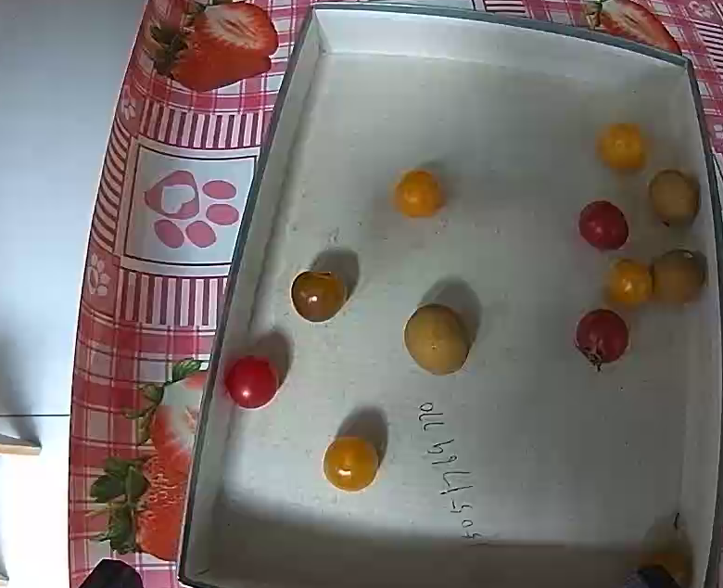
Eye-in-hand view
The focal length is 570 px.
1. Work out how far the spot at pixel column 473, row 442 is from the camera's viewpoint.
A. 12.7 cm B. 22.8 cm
B. 22.8 cm
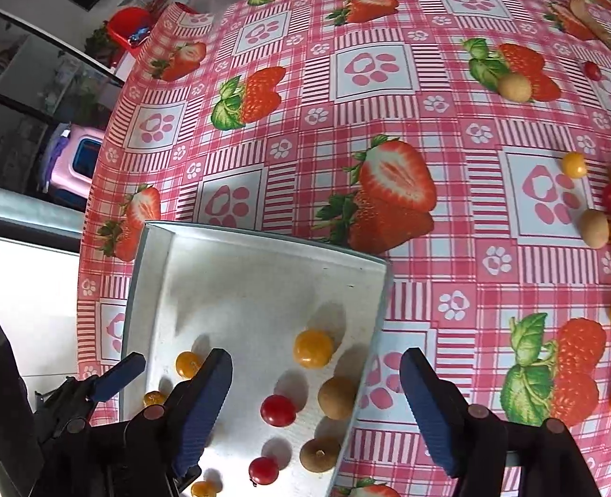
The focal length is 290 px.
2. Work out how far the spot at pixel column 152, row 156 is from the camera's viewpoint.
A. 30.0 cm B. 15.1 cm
A. 30.0 cm
